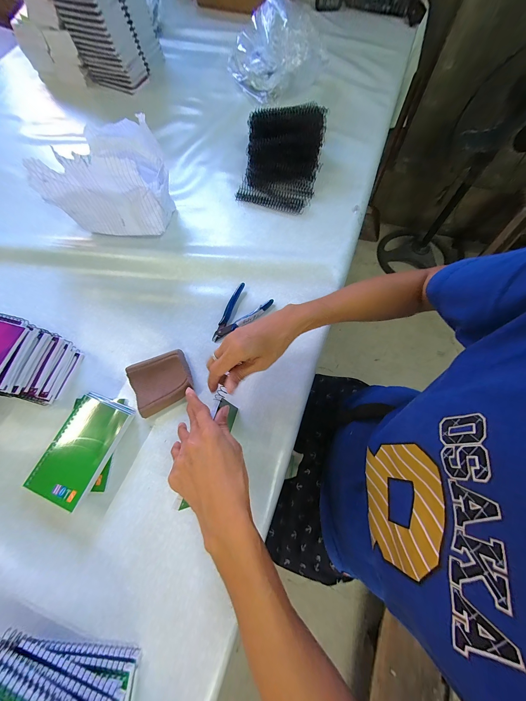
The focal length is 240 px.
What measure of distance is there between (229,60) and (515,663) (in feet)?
4.127

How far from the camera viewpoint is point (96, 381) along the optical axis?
16.16 inches

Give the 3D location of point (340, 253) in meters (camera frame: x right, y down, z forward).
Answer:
(0.153, -0.192, 0.484)

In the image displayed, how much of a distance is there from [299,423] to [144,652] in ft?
1.048

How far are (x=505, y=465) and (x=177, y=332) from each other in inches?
16.97

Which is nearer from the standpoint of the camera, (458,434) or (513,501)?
(513,501)

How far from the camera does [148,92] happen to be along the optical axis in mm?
724

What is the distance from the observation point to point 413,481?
0.253 m

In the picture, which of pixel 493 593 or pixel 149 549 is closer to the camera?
pixel 493 593

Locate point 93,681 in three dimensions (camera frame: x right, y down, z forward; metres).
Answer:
(-0.177, 0.346, 0.256)

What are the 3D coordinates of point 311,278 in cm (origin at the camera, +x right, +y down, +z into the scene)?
(9.1, -13.5, 45.7)

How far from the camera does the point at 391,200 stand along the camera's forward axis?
150.5 centimetres

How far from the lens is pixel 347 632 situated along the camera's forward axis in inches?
35.11

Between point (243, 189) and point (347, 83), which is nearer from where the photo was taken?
point (243, 189)

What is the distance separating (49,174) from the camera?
1.362 feet

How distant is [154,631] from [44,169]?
0.692 metres

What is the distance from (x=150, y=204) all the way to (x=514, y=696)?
2.166 ft

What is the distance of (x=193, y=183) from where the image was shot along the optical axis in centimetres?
57.7

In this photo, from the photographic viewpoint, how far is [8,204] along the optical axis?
1.892ft

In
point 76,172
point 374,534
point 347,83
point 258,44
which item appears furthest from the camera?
point 347,83

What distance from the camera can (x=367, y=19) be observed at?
85.0cm

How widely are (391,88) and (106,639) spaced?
4.246 ft

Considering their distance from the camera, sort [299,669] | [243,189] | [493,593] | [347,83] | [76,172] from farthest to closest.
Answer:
[347,83]
[243,189]
[76,172]
[299,669]
[493,593]
